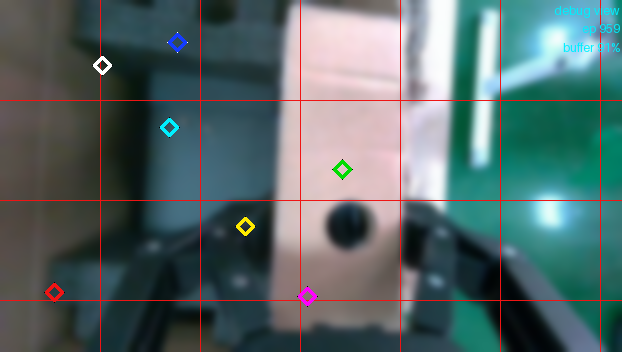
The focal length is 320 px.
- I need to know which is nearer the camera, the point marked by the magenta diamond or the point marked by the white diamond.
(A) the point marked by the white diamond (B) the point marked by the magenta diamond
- B
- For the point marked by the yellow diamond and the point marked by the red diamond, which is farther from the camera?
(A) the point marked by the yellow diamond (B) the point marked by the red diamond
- B
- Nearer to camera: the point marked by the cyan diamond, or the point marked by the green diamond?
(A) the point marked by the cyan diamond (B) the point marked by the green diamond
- B
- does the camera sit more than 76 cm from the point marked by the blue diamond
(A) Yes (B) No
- B
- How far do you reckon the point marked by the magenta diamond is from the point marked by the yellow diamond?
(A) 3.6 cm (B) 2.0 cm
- A
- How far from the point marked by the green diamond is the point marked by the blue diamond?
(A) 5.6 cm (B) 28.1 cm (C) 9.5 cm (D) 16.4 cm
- B
